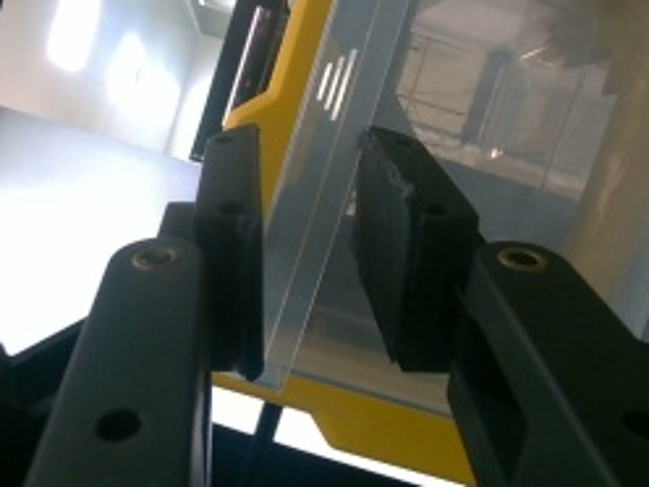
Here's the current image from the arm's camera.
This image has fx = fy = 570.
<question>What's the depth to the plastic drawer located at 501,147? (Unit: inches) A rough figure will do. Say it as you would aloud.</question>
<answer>six inches</answer>
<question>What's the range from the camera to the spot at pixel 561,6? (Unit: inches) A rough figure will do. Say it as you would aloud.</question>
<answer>six inches</answer>
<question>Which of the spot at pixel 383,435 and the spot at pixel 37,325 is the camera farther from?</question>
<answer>the spot at pixel 37,325</answer>
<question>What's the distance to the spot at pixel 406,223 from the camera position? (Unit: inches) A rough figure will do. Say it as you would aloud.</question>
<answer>four inches</answer>
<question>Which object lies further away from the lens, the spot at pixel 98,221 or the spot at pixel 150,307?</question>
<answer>the spot at pixel 98,221</answer>
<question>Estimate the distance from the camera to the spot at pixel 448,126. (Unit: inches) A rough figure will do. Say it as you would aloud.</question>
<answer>six inches</answer>
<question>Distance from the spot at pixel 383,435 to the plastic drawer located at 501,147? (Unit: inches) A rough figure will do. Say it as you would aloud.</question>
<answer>three inches</answer>
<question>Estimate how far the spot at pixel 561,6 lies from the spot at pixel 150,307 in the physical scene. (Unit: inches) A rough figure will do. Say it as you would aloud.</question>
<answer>five inches</answer>
